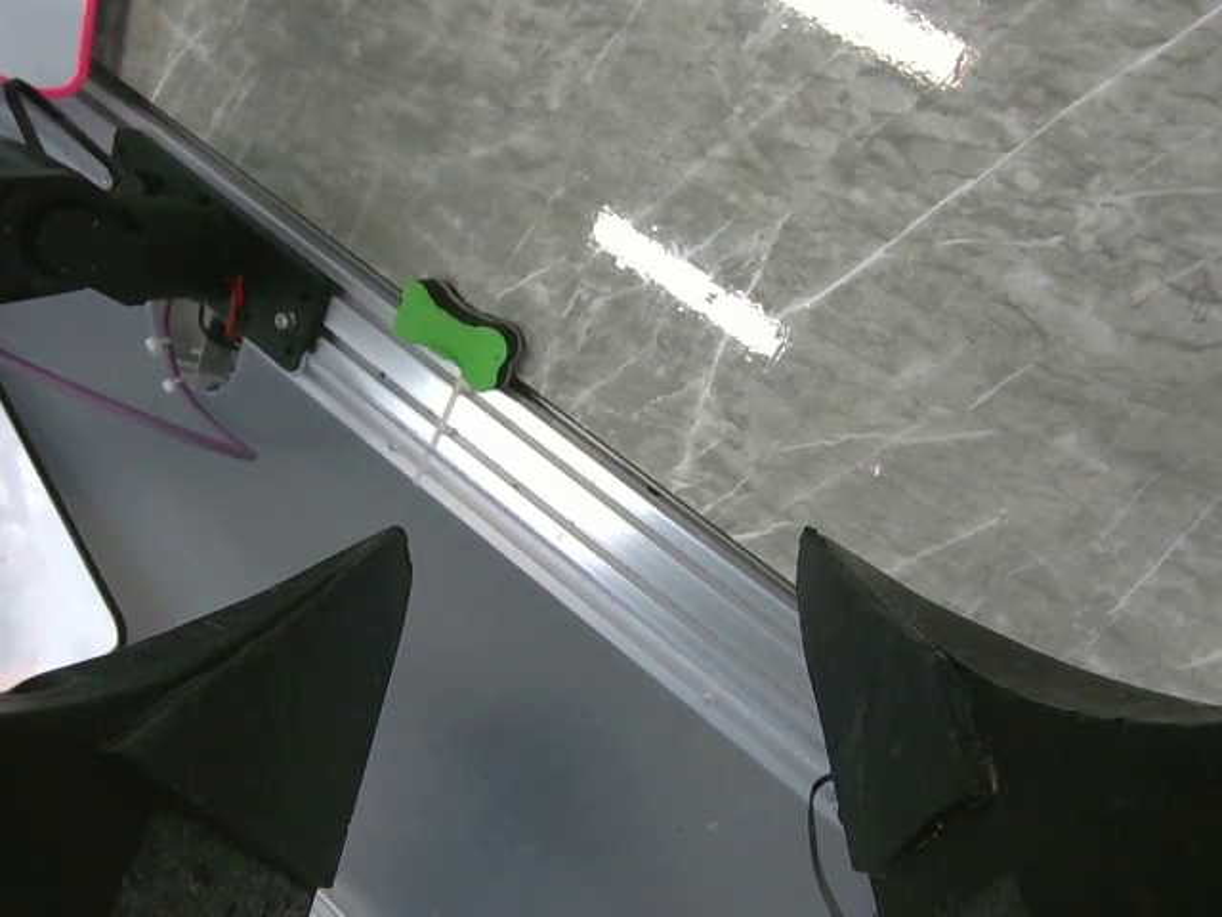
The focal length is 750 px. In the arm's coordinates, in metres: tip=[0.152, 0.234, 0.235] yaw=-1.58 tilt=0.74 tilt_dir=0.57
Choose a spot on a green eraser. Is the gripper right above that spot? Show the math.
Green eraser: pixel (434, 319)
Where the gripper would land: (842, 375)
Error right in the picture ≈ -0.215 m
Error up in the picture ≈ 0.019 m
Picture right, in the arm's axes = (cos(yaw), sin(yaw)) = (cos(-1.58), sin(-1.58)) = (-0.009, -1.000)
Picture up, in the arm's axes = (-sin(yaw), cos(yaw)) = (1.000, -0.009)
Move = error right · picture right + error up · picture up = -0.215 · (-0.009, -1.000) + 0.019 · (1.000, -0.009) = (0.021, 0.215) m
New position = tip + move = (0.152, 0.234) + (0.021, 0.215) = (0.173, 0.449) m
Distance to move = √(0.021² + 0.215²) = 0.216 m
Lined up (within 0.02 m)? 0.216 ≥ 0.02, so no
